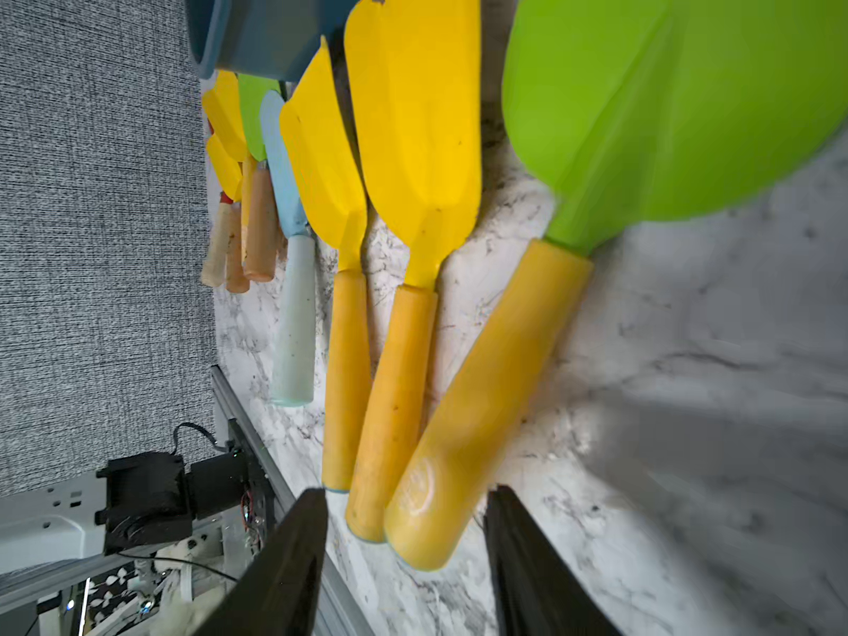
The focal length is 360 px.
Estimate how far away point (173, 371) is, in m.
0.693
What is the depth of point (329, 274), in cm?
24.2
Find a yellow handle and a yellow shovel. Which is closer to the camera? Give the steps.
Yellow handle: pixel (459, 453), depth ~ 9.7 cm
Yellow shovel: pixel (409, 43), depth ~ 12.9 cm
Compare the depths: 9.7 < 12.9
Closer: yellow handle
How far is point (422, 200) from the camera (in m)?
0.152
